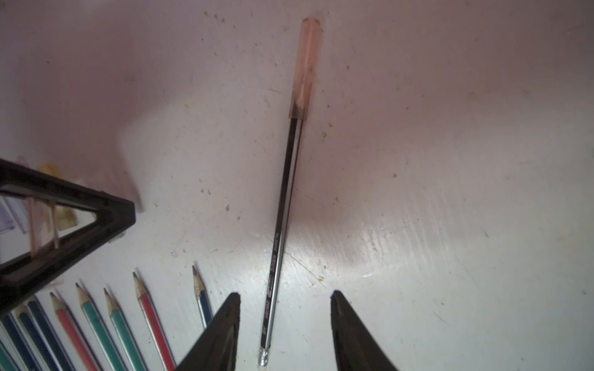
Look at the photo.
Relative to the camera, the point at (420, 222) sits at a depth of 12 cm.
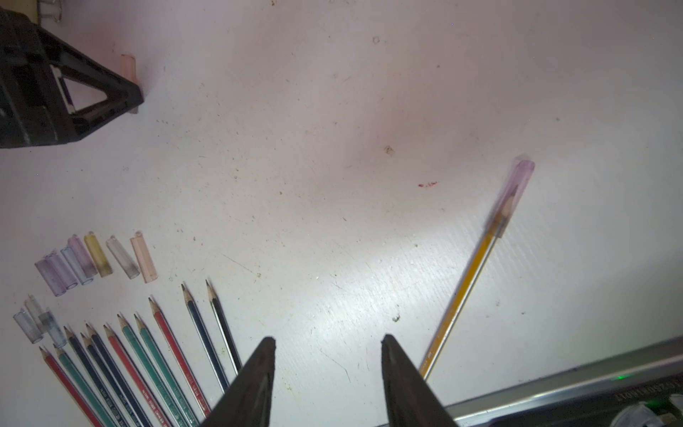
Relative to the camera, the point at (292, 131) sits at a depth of 20 cm.
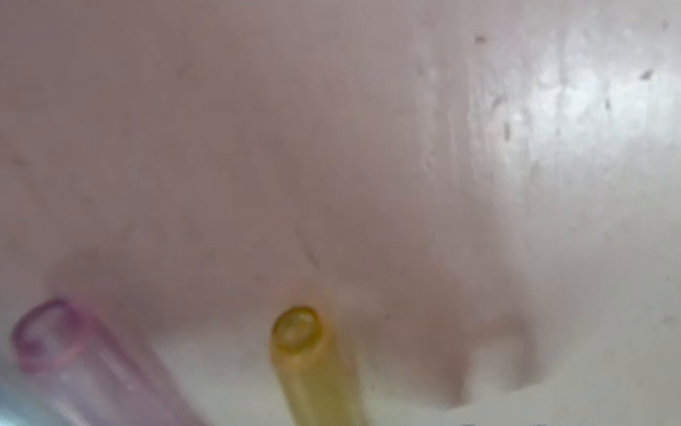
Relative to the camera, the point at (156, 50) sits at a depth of 6 cm.
